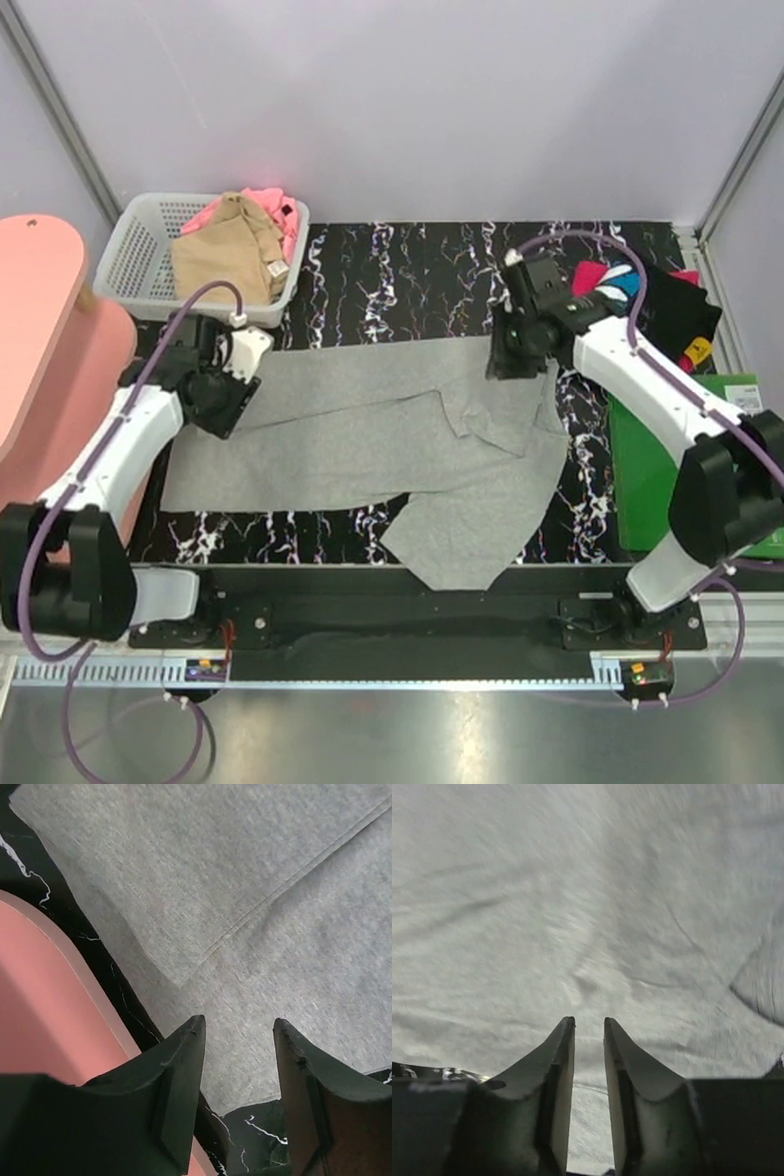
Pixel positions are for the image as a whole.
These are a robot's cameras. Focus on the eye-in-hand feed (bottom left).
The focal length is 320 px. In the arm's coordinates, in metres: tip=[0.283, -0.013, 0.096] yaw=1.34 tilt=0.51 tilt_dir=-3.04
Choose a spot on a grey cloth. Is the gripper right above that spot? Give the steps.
Grey cloth: at (323, 923)
Going straight down, the gripper lands at: (262, 965)
Offset right in the image ≈ 0.039 m
Offset up in the image ≈ 0.033 m
Image right, in the arm's axes = (cos(yaw), sin(yaw)) = (cos(1.34), sin(1.34)) = (0.229, 0.973)
Image up, in the arm's axes = (-sin(yaw), cos(yaw)) = (-0.973, 0.229)
Move = offset right · image right + offset up · image up = 0.039 · (0.229, 0.973) + 0.033 · (-0.973, 0.229) = (-0.023, 0.046) m
Target = tip + move = (0.283, -0.013) + (-0.023, 0.046) = (0.260, 0.033) m
Distance to move = √((-0.023)² + 0.046²) = 0.051 m
Lined up (within 0.02 m)? 0.051 ≥ 0.02, so no
